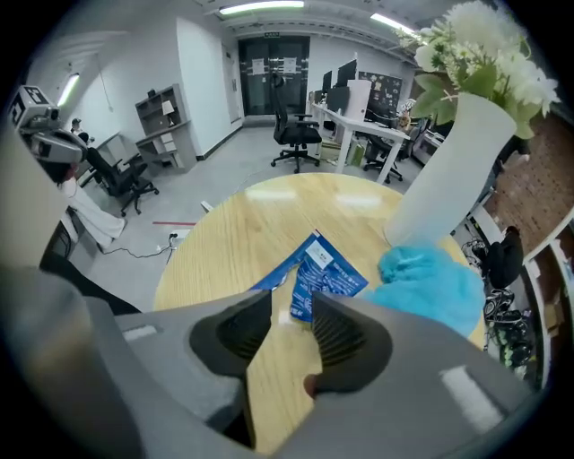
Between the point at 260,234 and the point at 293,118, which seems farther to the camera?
the point at 293,118

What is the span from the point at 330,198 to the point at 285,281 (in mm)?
191

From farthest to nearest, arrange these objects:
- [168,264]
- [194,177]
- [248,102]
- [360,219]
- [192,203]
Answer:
[248,102], [194,177], [192,203], [360,219], [168,264]

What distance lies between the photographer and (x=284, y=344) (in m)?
0.119

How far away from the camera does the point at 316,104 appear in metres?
1.909

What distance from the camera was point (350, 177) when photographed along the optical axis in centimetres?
33.7

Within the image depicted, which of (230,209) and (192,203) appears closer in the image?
(230,209)

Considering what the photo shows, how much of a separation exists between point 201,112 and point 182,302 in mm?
2771

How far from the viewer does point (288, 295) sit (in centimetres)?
15.4

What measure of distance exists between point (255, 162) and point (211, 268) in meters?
1.984

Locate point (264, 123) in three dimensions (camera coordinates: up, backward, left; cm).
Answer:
(293.8, -333.0, 74.8)

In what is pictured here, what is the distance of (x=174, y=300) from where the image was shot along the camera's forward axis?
0.135m

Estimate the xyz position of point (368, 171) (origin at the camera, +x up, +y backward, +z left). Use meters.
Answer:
(0.827, -1.847, -1.206)

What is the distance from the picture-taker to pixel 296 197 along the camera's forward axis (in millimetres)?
274

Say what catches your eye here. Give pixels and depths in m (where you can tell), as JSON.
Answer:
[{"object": "round wooden table", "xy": [224, 241], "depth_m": 0.201}, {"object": "blue wrapper", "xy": [322, 272], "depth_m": 0.157}, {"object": "teal cloth", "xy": [425, 285]}]

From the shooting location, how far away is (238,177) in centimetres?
160.0

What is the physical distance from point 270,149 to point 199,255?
2444 mm

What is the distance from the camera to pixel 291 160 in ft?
6.275
